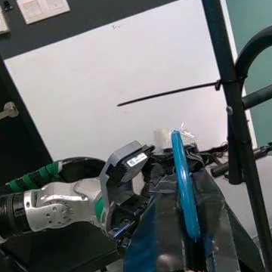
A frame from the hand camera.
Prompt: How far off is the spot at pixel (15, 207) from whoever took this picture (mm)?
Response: 412mm.

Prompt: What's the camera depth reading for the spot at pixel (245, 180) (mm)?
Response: 374mm.

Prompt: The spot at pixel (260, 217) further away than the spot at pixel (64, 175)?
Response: No.

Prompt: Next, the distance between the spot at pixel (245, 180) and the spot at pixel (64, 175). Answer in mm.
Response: 579mm.

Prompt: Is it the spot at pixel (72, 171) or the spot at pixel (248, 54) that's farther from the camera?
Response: The spot at pixel (72, 171).

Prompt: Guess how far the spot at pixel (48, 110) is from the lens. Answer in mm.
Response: 1173mm.

